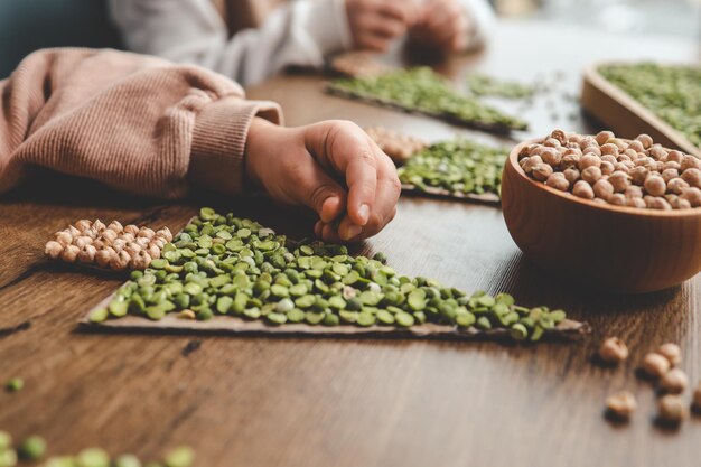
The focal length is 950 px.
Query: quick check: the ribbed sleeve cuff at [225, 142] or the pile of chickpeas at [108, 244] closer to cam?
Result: The pile of chickpeas
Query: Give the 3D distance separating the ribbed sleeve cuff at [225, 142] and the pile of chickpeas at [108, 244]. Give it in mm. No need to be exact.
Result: About 91 mm
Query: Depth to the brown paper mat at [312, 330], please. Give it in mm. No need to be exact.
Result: About 363 mm
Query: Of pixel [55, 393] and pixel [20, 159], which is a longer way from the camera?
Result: Pixel [20, 159]
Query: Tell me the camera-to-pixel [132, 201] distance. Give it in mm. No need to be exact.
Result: About 465 mm
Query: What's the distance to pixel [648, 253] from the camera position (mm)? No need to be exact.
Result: About 373 mm
